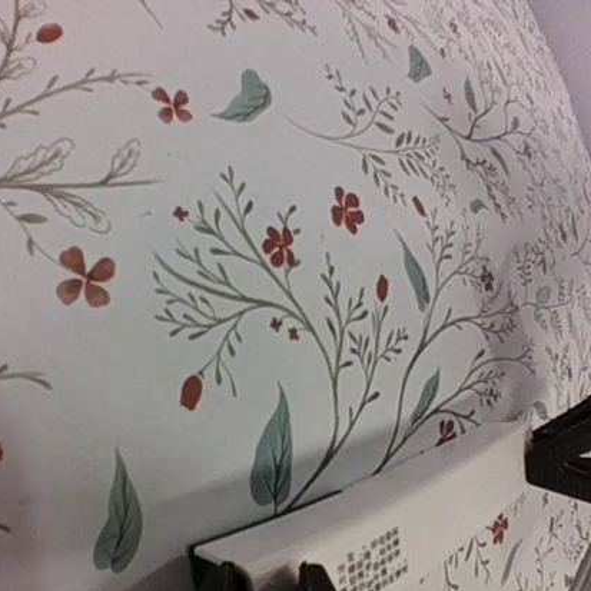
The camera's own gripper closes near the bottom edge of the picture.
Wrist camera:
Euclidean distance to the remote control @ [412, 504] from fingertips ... 46 millimeters
